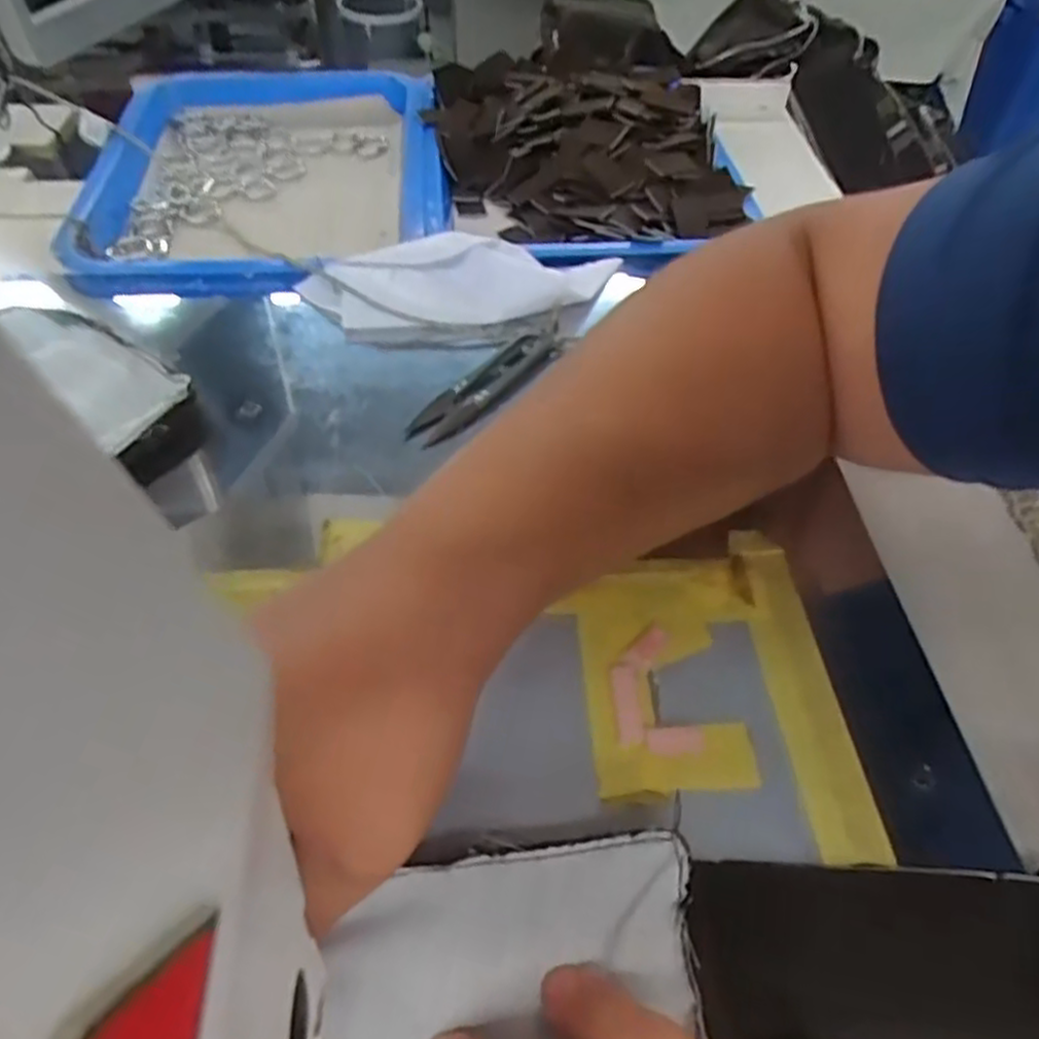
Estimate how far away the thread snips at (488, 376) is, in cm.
41.2
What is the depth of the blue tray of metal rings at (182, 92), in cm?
55.6
